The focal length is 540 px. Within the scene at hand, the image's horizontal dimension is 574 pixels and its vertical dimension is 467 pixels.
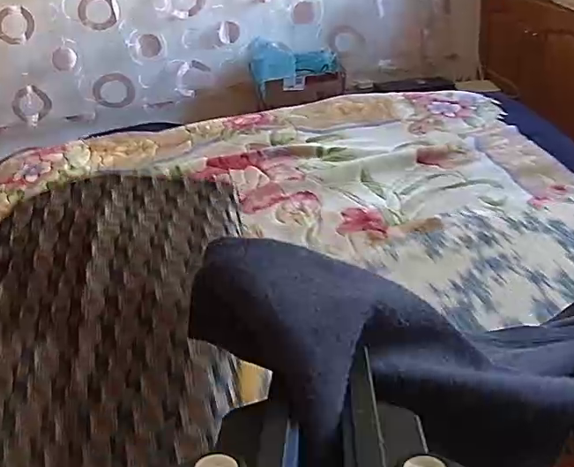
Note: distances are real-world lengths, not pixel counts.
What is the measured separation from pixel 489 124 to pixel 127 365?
1.314 meters

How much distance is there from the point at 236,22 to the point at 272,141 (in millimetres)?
855

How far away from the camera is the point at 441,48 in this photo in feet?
7.046

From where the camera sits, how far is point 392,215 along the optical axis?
1008 mm

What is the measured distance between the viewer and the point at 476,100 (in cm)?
150.6

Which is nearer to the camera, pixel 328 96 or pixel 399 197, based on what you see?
pixel 399 197

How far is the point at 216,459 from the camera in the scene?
0.078 meters

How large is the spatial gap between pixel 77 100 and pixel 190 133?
0.789 m

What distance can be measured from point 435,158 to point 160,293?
3.363 ft

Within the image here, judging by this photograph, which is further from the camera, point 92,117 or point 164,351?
point 92,117

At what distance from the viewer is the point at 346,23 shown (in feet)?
6.627

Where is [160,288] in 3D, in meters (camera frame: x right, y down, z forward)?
(-0.069, 0.030, 0.289)

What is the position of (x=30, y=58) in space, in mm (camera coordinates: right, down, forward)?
(-945, -631, 1766)

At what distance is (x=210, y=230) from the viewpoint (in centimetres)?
33.4

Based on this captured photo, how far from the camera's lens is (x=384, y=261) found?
0.447 metres

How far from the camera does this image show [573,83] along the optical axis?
1702 mm

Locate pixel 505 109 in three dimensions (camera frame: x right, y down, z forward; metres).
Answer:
(0.624, -0.356, 1.449)

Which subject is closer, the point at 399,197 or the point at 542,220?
the point at 542,220

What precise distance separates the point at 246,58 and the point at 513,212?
5.577 feet

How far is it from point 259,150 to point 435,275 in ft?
2.961

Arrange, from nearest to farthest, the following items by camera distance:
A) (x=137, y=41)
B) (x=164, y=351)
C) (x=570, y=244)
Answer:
(x=164, y=351)
(x=570, y=244)
(x=137, y=41)

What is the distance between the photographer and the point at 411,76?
217.2cm

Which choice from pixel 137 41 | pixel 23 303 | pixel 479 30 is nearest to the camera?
pixel 23 303
